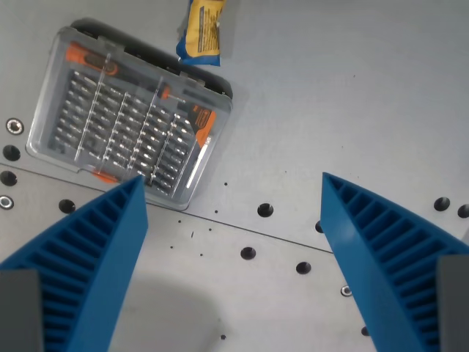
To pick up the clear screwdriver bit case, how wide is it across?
0.169 meters

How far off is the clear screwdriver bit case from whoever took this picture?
0.430 meters

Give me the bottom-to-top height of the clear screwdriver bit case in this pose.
0.023 meters

